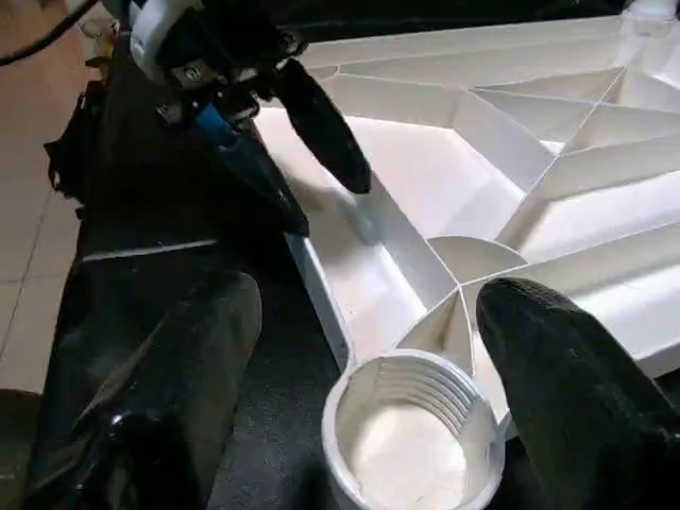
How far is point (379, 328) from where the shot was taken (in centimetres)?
22.1

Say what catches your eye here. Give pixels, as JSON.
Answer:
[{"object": "threaded socket", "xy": [413, 436]}]

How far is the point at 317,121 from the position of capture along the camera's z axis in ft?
0.834

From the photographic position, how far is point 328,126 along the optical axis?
254 millimetres

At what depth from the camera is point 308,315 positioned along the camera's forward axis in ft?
0.760

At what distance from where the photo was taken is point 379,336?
21.7 centimetres

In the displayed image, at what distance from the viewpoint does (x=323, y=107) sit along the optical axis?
0.827 ft
